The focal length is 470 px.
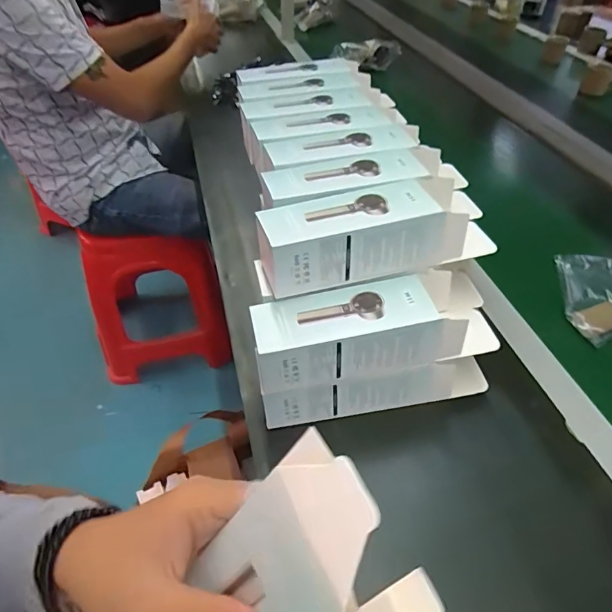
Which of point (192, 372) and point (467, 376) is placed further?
point (192, 372)

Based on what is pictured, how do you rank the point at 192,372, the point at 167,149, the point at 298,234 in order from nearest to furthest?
the point at 298,234, the point at 167,149, the point at 192,372

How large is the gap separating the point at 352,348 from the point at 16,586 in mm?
293

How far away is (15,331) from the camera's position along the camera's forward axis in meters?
1.890

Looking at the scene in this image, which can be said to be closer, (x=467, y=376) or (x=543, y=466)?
(x=543, y=466)

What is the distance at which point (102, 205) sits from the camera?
1.041 meters

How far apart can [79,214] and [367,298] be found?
87.9cm

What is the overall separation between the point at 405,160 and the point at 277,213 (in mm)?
155

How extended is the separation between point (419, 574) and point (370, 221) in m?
0.310

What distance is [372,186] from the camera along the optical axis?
450 mm

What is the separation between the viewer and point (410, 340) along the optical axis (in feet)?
1.355

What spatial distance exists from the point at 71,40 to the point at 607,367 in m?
0.973

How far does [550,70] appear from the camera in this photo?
50.23 inches

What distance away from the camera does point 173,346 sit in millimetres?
1333

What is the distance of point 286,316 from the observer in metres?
0.415

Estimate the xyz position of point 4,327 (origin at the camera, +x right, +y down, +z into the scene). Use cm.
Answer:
(-119.8, 8.4, 187.3)

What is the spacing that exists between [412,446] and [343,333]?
15.1cm

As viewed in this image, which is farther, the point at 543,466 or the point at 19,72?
the point at 19,72

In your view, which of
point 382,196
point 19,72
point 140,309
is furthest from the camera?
point 140,309

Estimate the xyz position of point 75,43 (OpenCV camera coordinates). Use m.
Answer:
(-0.406, -0.463, 0.831)

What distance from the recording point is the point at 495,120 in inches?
55.49

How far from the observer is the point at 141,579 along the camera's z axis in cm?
21.2

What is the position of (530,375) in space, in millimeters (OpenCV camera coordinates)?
(239, 74, 501)
